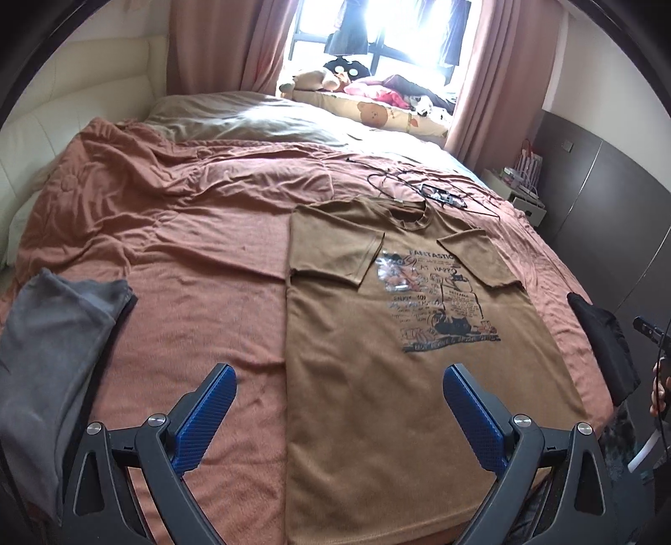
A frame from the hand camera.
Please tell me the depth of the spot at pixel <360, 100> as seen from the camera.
~1270 mm
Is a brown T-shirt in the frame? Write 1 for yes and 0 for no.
1
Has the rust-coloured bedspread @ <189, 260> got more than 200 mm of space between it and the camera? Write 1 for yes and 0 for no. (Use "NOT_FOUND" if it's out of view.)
1
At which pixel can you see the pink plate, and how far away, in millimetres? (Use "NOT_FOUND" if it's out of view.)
NOT_FOUND
